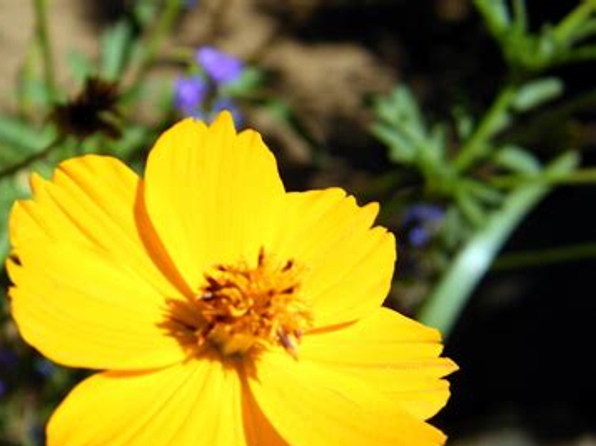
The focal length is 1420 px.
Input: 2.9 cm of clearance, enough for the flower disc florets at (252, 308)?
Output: yes
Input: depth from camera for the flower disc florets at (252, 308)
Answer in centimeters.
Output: 17 cm
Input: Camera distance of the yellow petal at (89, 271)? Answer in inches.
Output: 6 in
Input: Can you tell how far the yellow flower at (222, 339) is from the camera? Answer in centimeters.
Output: 17 cm
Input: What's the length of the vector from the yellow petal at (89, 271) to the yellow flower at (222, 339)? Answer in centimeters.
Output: 2 cm
